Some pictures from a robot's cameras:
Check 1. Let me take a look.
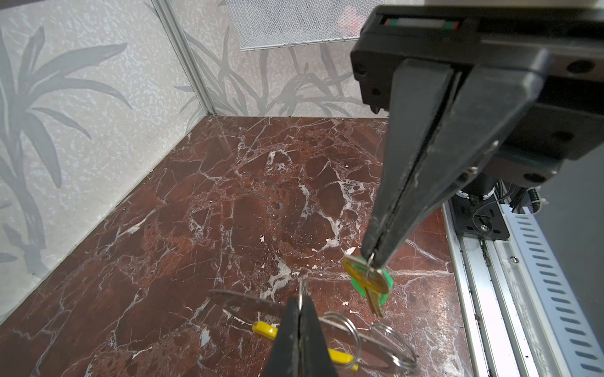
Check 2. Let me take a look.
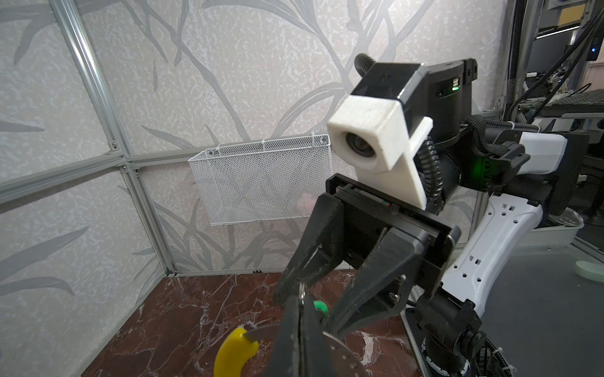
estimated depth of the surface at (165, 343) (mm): 501
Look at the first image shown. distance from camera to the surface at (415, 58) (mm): 87
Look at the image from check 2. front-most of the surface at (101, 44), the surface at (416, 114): surface at (416, 114)
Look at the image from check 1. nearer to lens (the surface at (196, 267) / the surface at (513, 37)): surface at (513, 37)
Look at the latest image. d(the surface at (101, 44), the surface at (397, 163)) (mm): 780
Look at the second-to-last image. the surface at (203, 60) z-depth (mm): 701
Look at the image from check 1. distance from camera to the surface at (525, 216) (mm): 348
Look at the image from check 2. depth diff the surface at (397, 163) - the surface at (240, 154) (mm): -458
